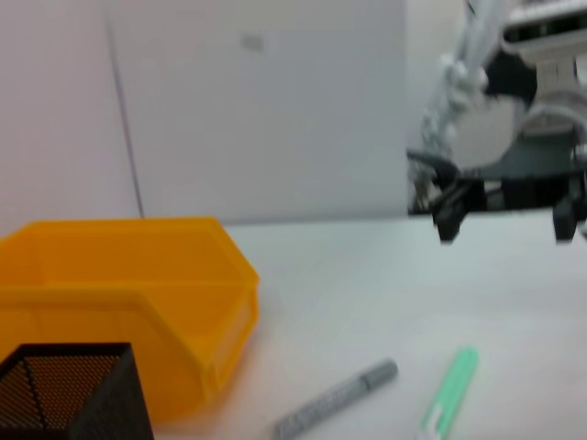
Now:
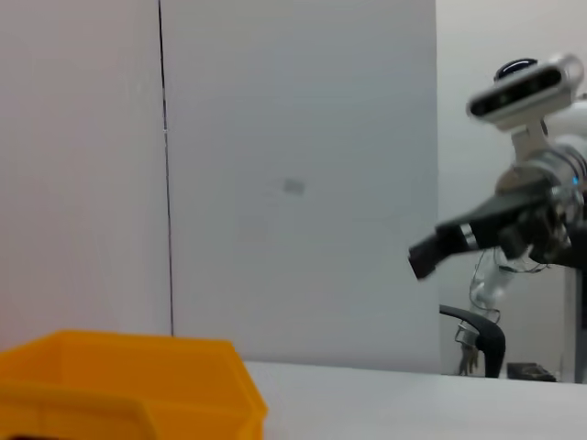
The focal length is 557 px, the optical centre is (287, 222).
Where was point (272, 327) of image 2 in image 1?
[243, 192]
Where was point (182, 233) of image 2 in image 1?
[135, 103]
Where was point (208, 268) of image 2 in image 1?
[168, 138]
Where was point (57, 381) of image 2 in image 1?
[38, 274]
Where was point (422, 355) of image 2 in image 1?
[392, 203]
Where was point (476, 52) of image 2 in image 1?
out of view
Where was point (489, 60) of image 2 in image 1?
out of view
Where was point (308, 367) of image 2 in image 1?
[283, 227]
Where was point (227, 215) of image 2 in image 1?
[180, 80]
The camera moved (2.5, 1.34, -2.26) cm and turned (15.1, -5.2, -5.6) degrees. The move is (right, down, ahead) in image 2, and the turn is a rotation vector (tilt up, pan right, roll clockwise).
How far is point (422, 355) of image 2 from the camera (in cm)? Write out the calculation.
Same point in image 1: (392, 203)
Lens distortion: small
Corrected for the turn = (392, 203) rotated by (-15.1, 5.2, 5.6) degrees = (444, 367)
Parallax in x = 444 − 422 = 22 px
Pixels from centre = 444 − 287 = 157 px
Depth = (focal length × move right − pixels from centre × move ahead) ÷ parallax = (557 × 2.5 − 157 × (-2.26)) ÷ 22 = (1392.5 − (-354.82)) ÷ 22 = 1747.32 ÷ 22 = 79.4 cm
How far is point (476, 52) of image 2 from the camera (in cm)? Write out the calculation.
Same point in image 1: out of view, so can't triangulate
Depth ≈ 239.2 cm
